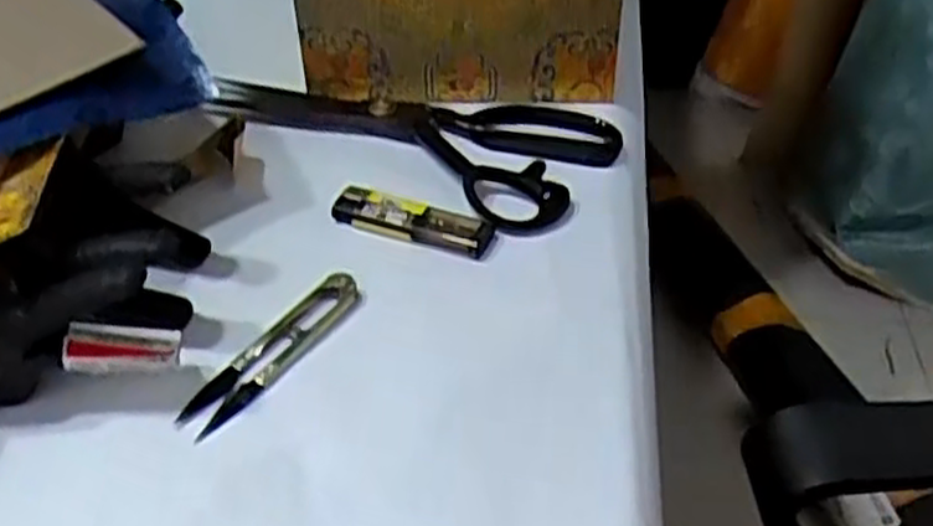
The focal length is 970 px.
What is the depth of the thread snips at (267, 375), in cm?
42.5
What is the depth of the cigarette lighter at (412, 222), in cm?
48.9
